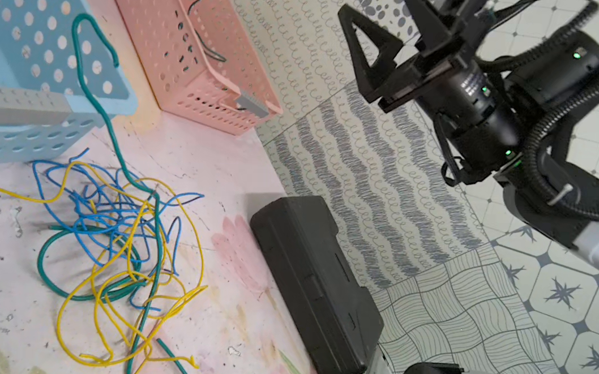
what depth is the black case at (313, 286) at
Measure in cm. Looks like 47.4 cm.
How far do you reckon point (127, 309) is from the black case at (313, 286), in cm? I'd say 25.4 cm.
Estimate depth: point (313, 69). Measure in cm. Its depth is about 77.0 cm.
